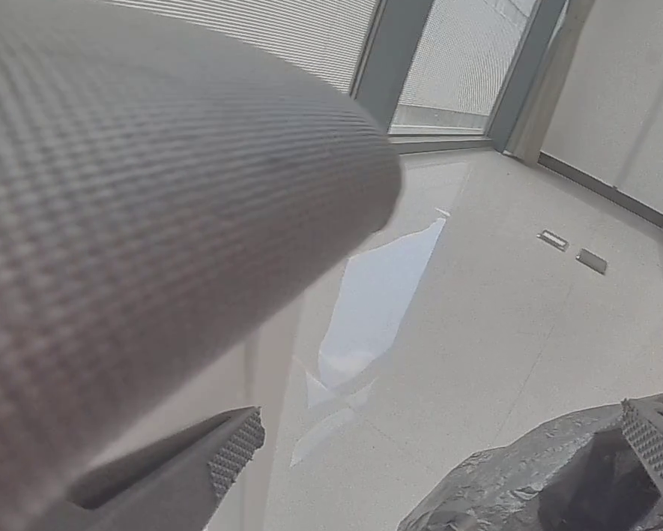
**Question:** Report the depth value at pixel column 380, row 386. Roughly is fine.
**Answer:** around 60 centimeters

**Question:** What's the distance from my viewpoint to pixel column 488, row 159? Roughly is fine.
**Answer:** around 206 centimeters

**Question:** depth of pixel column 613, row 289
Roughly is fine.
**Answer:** around 106 centimeters

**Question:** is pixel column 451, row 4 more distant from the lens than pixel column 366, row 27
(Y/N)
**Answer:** Y

